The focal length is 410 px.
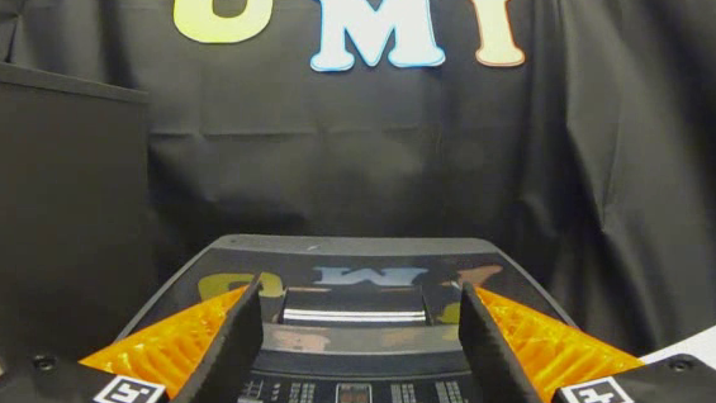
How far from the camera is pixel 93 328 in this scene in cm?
34.0

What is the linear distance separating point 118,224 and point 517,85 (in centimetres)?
108.1

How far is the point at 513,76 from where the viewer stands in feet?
3.575

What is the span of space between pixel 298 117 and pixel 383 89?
23.3cm

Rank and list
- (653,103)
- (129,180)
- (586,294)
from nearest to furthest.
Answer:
1. (129,180)
2. (653,103)
3. (586,294)

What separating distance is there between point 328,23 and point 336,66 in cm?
14.3

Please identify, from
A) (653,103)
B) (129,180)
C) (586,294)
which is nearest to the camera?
(129,180)

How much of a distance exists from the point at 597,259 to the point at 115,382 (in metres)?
1.102

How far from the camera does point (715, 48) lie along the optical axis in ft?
2.010

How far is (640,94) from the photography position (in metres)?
0.845

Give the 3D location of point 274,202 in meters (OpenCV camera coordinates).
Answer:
(-0.203, 0.006, 1.001)

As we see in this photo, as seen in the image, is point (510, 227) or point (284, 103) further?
point (510, 227)

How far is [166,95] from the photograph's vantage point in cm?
95.5

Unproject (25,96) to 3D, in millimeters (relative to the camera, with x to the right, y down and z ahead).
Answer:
(-258, -76, 234)

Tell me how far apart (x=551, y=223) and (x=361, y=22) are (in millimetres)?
845

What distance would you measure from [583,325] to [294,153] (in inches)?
36.13

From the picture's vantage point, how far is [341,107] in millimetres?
1016

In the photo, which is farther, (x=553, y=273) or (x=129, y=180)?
(x=553, y=273)

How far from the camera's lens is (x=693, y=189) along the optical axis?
2.359 feet

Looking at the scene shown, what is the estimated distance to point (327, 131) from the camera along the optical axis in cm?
101.4

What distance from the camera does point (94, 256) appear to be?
36.0 centimetres

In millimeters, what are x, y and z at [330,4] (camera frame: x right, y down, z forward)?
(-80, -603, 997)

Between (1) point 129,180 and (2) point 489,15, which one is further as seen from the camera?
(2) point 489,15
